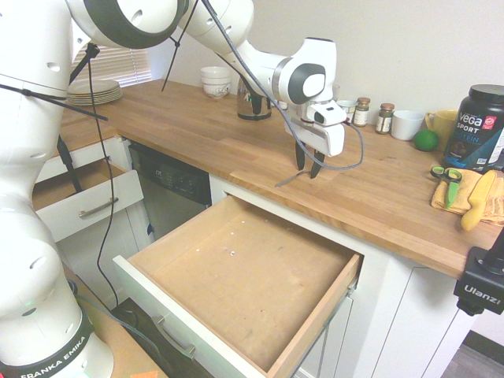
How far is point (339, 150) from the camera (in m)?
0.735
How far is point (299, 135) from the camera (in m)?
0.822
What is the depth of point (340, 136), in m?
0.719
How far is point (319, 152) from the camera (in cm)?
78.2
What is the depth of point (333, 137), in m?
0.710
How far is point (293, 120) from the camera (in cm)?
83.3
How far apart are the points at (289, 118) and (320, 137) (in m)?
0.132
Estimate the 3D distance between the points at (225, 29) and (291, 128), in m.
0.421
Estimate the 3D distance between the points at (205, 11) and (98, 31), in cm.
15.1
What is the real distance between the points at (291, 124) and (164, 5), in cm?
55.4
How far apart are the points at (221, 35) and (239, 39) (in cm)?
3.1
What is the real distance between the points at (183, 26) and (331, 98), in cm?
40.2
